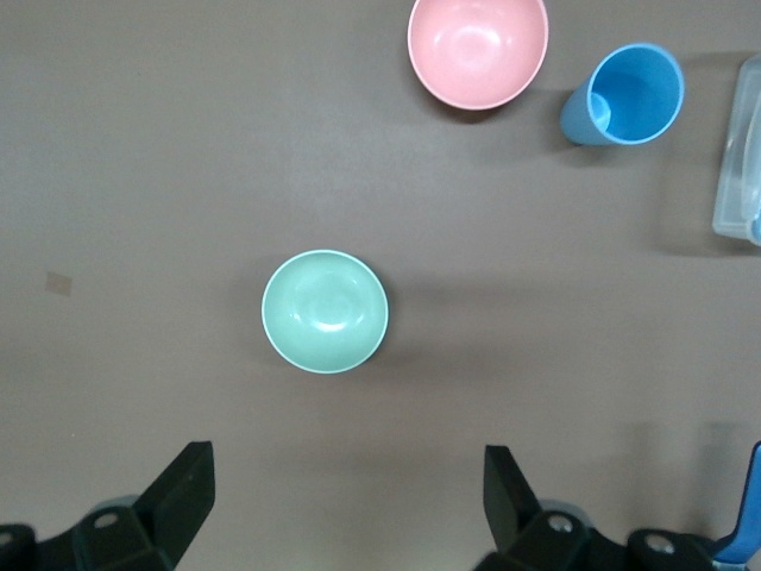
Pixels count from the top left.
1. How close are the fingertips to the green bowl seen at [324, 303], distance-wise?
382 mm.
